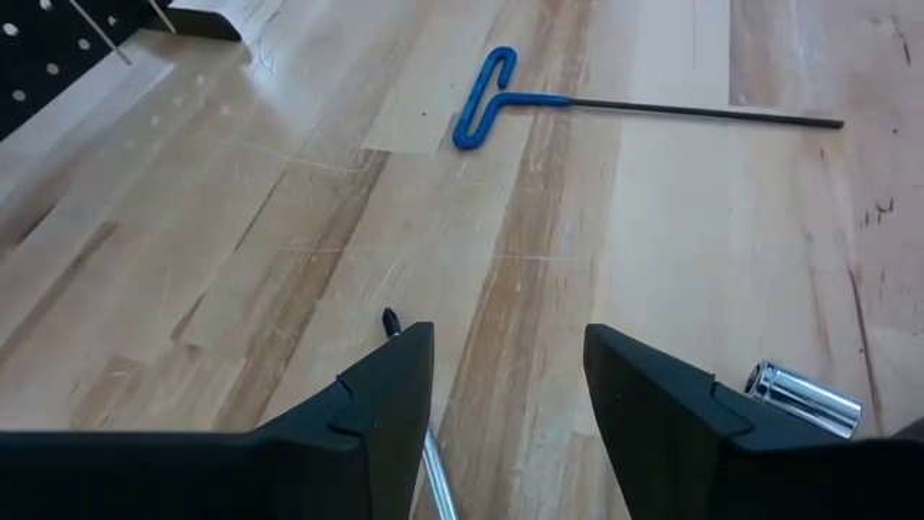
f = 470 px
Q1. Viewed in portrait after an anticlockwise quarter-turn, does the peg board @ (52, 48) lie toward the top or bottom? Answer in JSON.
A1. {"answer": "bottom"}

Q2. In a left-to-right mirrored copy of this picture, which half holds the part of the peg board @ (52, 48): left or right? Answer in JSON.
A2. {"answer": "right"}

